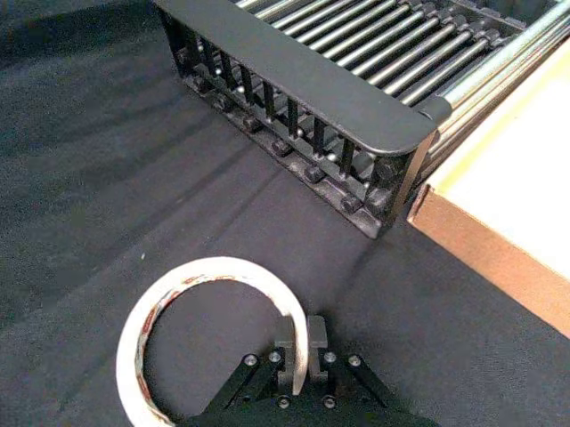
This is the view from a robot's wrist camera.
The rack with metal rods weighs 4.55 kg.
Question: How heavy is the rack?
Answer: 4.55 kg

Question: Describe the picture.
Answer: A black gripper holds a white ring over a dark cloth, near a black rack with metal rods and a pale, brown-edged board or box.

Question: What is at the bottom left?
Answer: A white ring

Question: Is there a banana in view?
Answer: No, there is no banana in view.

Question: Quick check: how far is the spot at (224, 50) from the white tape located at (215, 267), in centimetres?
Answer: About 11.5 centimetres apart.

